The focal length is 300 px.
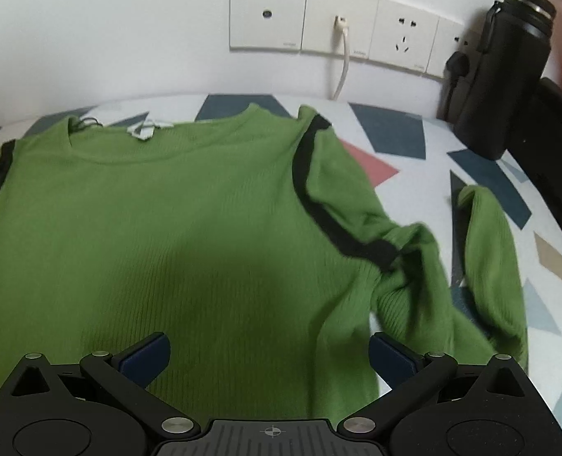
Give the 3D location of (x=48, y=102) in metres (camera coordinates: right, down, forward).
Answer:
(-0.340, -0.199, 0.335)

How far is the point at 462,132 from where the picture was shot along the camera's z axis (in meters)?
0.35

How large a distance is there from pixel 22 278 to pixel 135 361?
0.16 meters

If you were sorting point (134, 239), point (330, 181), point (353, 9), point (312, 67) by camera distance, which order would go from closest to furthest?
point (134, 239)
point (330, 181)
point (353, 9)
point (312, 67)

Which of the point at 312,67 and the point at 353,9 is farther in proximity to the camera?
the point at 312,67

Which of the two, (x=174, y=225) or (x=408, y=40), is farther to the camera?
(x=408, y=40)

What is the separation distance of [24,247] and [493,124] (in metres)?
0.51

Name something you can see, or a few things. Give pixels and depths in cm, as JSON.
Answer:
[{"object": "green sweater", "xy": [139, 230], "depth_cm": 20.0}, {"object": "wall sockets", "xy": [341, 20], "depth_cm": 30.4}, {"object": "black bottle", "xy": [498, 69], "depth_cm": 26.4}, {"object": "patterned tabletop", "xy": [403, 116], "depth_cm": 37.2}]

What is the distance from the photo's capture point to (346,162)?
9.87 inches

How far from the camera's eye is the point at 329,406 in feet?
0.44

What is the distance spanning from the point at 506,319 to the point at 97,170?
0.35 meters

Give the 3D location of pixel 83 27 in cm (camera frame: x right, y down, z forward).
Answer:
(-24.5, -26.9, 27.1)

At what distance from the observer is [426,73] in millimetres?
354

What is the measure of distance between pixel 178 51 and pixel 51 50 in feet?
0.62

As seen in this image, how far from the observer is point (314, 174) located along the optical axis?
0.799 ft

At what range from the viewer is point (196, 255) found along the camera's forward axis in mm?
190

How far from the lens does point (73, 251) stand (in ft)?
0.60

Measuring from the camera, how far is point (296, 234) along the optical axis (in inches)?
8.07
